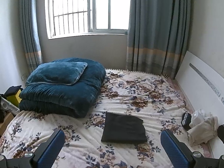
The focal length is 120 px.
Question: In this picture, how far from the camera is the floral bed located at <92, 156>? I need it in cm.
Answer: ~66.2 centimetres

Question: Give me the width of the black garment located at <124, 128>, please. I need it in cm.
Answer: ~30.8 centimetres

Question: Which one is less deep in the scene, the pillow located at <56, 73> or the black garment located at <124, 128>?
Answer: the black garment

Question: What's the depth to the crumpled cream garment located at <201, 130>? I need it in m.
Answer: ~0.677 metres

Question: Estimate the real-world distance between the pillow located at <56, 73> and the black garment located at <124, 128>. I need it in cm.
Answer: ~79.7 centimetres

